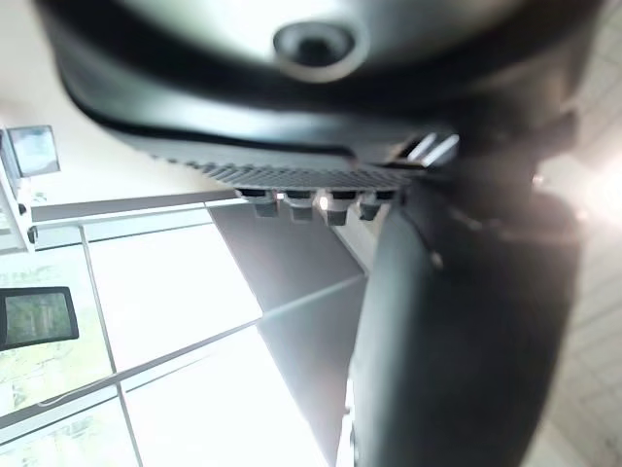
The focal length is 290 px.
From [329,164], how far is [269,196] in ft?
0.18

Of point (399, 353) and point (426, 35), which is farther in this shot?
point (399, 353)

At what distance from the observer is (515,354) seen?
0.06m

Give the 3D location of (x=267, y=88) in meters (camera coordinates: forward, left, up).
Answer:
(0.046, 0.009, 0.026)

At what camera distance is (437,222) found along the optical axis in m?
0.06

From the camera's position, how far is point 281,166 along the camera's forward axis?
0.224 feet

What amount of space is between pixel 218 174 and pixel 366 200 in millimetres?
56

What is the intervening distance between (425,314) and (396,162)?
34mm

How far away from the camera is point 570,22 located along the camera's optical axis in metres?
0.04

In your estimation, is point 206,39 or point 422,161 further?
point 422,161

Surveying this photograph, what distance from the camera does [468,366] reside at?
57 millimetres

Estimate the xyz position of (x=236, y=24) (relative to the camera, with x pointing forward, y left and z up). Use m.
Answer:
(0.040, 0.012, 0.031)

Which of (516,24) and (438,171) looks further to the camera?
(438,171)

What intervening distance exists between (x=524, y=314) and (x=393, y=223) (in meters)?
0.03

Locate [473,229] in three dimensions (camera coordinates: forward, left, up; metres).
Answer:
(0.056, -0.029, 0.004)

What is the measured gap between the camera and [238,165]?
6.7 cm

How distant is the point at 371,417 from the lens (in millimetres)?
74

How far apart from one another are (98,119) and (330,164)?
0.146ft

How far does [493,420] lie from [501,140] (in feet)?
0.18

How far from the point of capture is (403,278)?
64mm

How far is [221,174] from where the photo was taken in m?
0.08
